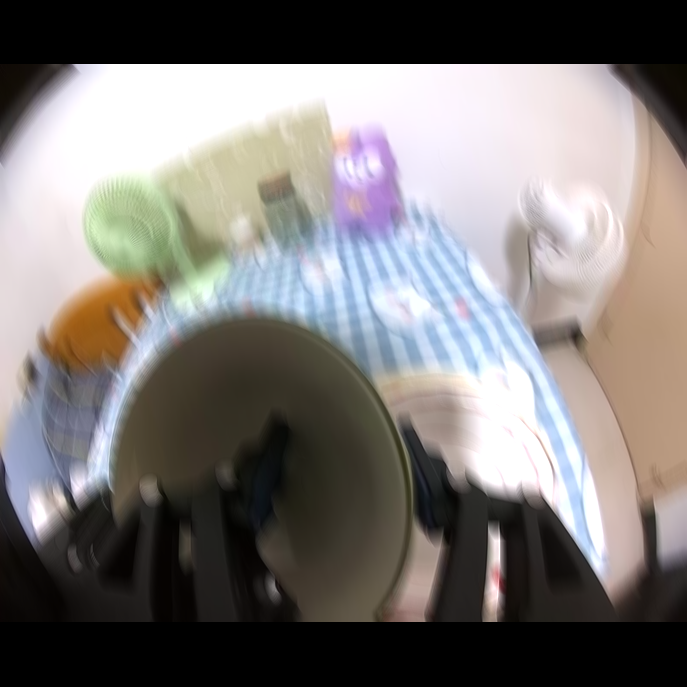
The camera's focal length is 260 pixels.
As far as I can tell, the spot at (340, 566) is 3 inches from the camera.
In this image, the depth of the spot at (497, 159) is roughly 16 inches.
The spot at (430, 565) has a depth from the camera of 6 inches.
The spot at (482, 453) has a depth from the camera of 7 inches.
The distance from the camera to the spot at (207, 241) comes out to 22 inches.
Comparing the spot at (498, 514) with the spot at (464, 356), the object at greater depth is the spot at (464, 356).
